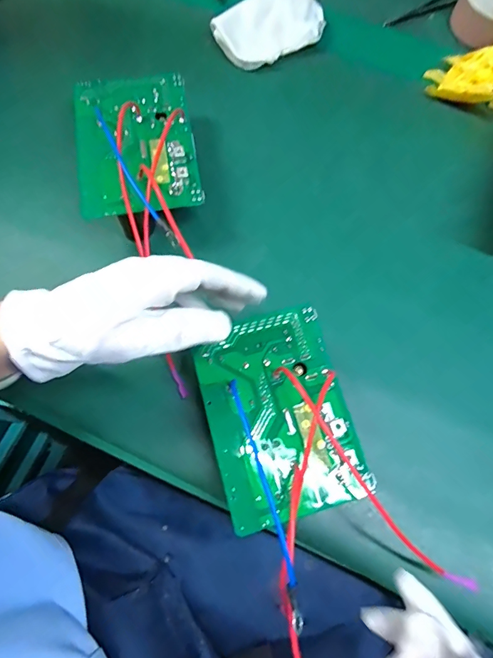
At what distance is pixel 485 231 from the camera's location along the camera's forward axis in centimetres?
44.3

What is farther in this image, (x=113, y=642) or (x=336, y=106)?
(x=336, y=106)

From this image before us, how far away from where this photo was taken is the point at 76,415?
38.4 cm

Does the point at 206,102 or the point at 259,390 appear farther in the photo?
the point at 206,102

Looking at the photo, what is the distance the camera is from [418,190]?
46.1 cm

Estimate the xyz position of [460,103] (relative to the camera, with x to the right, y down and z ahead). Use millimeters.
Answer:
(250, -263, 481)

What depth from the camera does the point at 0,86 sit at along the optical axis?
19.02 inches

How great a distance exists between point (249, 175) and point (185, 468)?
31.4 centimetres

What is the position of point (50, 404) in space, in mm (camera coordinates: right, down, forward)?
(-182, 70, 382)

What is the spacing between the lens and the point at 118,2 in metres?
0.512

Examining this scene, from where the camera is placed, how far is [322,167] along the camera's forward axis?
1.552ft

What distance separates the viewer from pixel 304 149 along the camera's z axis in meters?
0.476

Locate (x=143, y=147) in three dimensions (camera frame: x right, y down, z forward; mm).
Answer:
(-100, -175, 397)

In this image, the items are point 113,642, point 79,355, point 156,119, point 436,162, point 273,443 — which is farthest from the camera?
point 436,162

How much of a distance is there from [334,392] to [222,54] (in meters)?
0.430

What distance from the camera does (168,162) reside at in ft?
1.285

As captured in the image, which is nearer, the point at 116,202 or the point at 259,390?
the point at 259,390

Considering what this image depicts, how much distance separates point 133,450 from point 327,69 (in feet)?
1.584

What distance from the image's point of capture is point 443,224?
17.64 inches

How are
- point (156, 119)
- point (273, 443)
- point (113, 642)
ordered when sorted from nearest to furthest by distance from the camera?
1. point (273, 443)
2. point (113, 642)
3. point (156, 119)

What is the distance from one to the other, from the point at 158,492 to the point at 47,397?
0.170 meters

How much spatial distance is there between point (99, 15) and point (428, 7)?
1.394 feet

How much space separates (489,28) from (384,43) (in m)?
0.125
